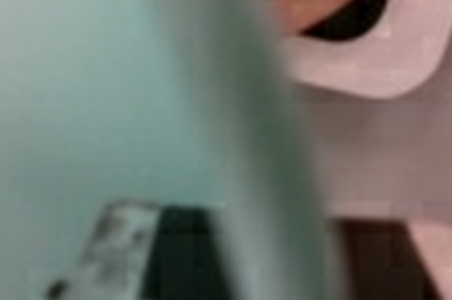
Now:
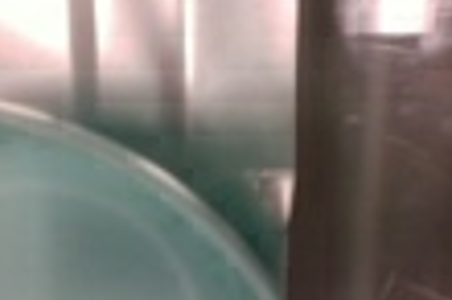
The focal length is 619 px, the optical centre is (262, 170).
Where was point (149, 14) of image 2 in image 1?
out of view
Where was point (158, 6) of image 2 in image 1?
out of view
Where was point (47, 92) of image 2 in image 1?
out of view
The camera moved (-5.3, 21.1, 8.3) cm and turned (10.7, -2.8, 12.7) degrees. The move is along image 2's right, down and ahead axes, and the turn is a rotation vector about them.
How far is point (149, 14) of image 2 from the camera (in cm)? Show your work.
In image 1: out of view, so can't triangulate
Estimated depth ≈ 13.3 cm
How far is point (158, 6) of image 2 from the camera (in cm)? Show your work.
In image 1: out of view, so can't triangulate
Estimated depth ≈ 13.3 cm
